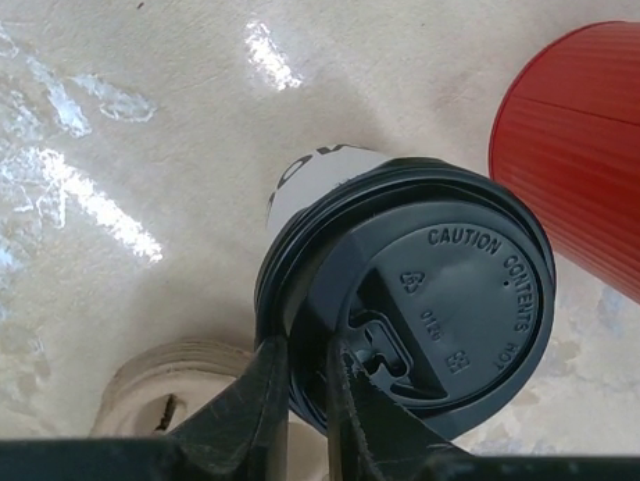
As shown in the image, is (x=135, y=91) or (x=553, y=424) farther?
(x=553, y=424)

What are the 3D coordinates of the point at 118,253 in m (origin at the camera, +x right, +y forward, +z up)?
(-0.092, 0.247, -0.006)

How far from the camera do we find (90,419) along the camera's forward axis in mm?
274

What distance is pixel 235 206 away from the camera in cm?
25.0

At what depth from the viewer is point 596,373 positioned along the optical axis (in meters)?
0.33

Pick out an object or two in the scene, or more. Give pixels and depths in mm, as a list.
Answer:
- takeout coffee (428, 309): 147 mm
- red cup (635, 161): 173 mm

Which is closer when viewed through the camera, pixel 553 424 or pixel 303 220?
pixel 303 220

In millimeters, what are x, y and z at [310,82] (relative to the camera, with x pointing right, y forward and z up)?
(-4, 237, 67)

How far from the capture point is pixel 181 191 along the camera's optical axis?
9.56 inches

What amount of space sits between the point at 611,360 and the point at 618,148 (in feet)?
0.63

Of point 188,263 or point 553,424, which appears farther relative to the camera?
point 553,424

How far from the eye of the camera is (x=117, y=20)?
0.22 meters

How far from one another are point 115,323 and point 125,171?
74 mm

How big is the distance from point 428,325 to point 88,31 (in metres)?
0.17

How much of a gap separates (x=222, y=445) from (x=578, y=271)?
0.888 feet

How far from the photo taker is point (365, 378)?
110mm

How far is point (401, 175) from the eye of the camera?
0.474 ft

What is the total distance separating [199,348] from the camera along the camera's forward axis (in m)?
0.22
